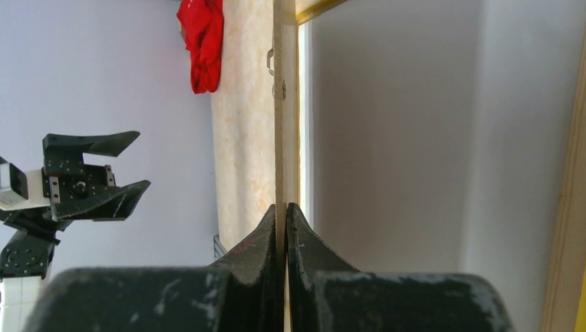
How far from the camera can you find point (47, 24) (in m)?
0.707

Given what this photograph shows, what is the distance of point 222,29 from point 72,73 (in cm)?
40.2

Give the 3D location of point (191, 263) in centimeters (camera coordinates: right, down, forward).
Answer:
(-33.1, 31.0, 96.5)

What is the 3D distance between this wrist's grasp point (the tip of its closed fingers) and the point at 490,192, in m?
0.154

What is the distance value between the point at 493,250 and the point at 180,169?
0.848 metres

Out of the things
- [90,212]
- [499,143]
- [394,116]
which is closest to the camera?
[499,143]

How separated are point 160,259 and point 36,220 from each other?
49.0 cm

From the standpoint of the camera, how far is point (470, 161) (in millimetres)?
218

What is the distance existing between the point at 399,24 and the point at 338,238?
0.800 ft

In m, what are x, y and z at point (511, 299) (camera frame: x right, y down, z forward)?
(0.149, 0.090, 0.202)

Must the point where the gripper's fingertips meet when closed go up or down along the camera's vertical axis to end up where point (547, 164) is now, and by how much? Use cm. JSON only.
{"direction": "up", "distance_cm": 2.3}

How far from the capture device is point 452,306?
3.0 cm

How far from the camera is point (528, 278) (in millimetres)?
191

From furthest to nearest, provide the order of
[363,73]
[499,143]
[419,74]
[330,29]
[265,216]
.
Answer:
[330,29], [363,73], [419,74], [499,143], [265,216]

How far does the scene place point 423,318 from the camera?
0.030 metres

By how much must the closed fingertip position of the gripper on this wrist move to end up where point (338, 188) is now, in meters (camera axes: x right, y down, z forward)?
(0.059, 0.004, 0.213)

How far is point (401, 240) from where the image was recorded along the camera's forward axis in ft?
0.930

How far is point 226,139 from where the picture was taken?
30.15 inches

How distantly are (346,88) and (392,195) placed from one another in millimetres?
128

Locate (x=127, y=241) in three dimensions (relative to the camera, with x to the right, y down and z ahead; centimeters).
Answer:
(-48.3, 21.4, 86.4)

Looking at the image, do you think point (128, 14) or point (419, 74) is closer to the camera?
point (419, 74)

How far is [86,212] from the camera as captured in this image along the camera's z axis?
0.419m

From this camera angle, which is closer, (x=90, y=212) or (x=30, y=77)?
(x=90, y=212)

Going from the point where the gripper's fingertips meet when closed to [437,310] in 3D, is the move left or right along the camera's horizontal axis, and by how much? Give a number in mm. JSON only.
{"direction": "right", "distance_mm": 19}

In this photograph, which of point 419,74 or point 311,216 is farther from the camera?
point 311,216

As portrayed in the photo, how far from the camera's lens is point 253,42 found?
21.73 inches

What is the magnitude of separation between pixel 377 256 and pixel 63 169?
18.02 inches
